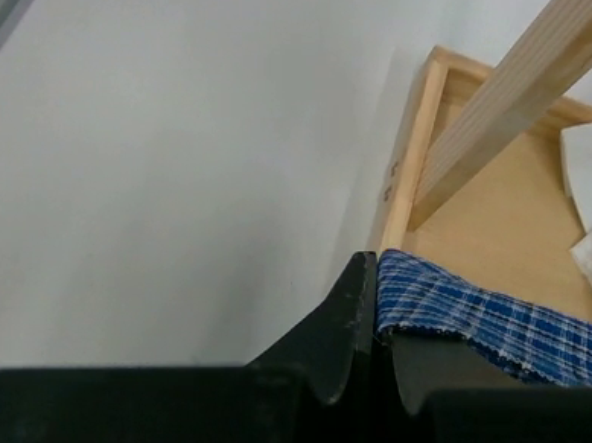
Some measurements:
Prompt: Looking at this photo, is point (142, 259) farther from the camera than point (408, 325)? Yes or no?
Response: yes

Prompt: Give me the range from the camera to point (82, 204). (in centimeters)
Response: roughly 44.1cm

Prompt: Is point (209, 133) more distant from the camera than 20cm? Yes or no?
Response: yes

Prompt: From this vantage point, how far off is point (308, 73) in centimeters?
Response: roughly 50.0cm

Prompt: Is point (67, 332) farther from the camera than point (480, 206)? Yes or no?
Response: no

